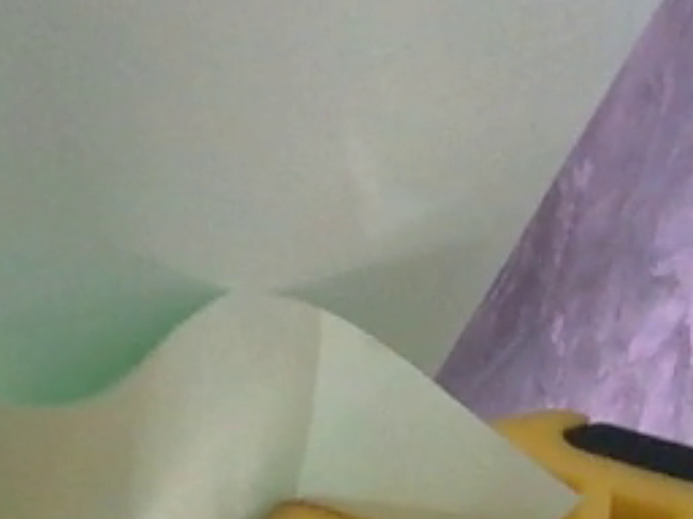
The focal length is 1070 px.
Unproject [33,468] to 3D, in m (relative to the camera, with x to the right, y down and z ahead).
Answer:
(-0.025, 0.017, 0.083)

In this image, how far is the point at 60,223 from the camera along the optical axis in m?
0.075

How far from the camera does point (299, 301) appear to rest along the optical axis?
0.338 ft

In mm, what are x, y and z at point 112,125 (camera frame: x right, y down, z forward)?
(-17, -10, 75)

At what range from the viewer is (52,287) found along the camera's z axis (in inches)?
3.06

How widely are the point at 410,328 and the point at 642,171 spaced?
0.063 meters

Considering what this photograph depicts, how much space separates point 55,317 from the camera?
3.13 inches

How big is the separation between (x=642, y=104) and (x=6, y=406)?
109 mm

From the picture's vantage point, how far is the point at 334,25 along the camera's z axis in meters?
0.088

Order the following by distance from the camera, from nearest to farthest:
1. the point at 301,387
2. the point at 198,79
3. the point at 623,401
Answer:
the point at 198,79, the point at 301,387, the point at 623,401

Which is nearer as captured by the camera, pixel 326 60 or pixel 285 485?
pixel 326 60

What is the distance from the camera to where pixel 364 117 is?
9.8 centimetres

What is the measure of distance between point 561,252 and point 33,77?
0.359ft

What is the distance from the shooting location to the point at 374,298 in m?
0.118

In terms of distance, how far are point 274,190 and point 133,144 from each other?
0.019m

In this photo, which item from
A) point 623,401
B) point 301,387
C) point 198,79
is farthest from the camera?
point 623,401

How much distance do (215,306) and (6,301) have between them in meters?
0.024

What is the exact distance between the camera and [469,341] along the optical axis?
154mm

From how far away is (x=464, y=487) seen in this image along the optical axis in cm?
11.3

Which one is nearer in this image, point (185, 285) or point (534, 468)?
point (185, 285)

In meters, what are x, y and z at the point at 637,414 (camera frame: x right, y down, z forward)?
(0.065, 0.035, 0.256)

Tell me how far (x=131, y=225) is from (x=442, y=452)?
0.046 meters

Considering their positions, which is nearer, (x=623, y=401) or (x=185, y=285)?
(x=185, y=285)
